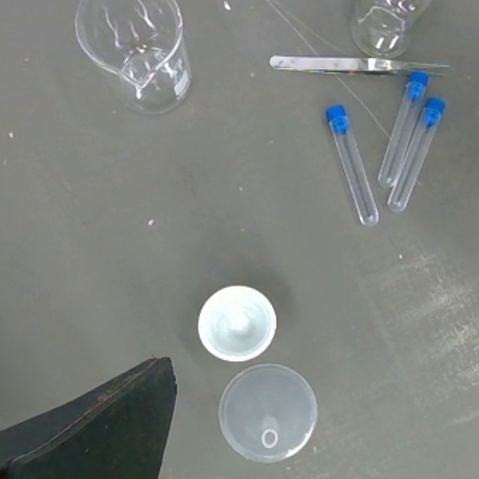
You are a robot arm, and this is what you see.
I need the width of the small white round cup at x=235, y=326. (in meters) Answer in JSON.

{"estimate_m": 0.045}

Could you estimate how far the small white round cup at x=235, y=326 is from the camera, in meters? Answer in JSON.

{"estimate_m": 0.340}

